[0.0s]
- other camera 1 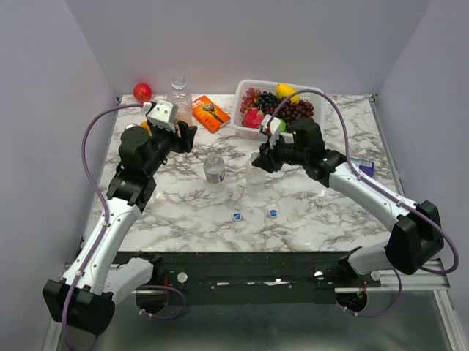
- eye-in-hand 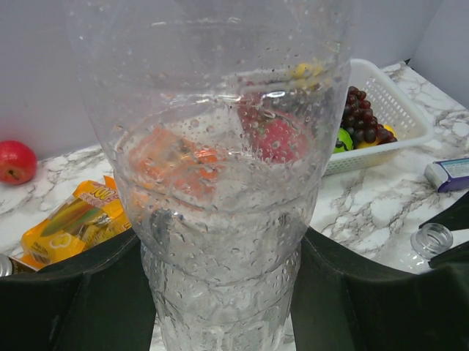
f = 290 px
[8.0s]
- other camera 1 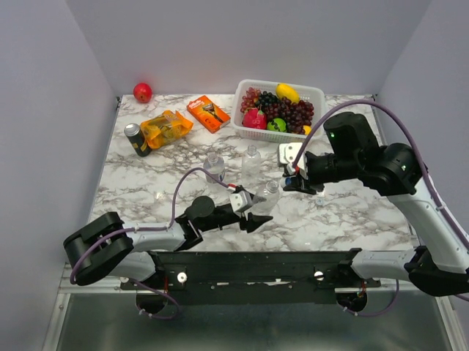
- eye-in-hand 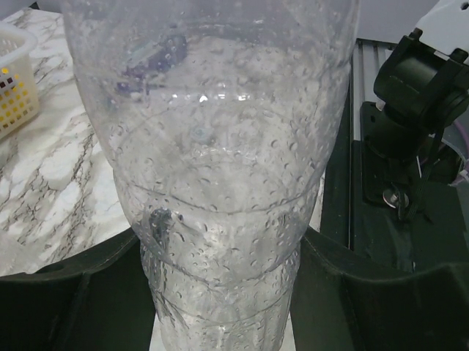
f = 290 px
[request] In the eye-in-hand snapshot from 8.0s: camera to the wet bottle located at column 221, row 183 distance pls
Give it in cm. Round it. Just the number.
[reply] 6
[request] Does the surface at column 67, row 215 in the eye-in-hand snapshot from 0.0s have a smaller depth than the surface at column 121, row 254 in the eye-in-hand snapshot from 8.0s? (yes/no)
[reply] No.
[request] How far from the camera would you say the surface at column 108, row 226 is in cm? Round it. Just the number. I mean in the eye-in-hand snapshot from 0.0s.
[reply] 40
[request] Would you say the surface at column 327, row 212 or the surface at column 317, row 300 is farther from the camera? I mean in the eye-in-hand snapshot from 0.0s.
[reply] surface at column 327, row 212
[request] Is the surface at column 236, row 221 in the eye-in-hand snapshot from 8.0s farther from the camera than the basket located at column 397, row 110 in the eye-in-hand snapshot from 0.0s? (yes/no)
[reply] No.
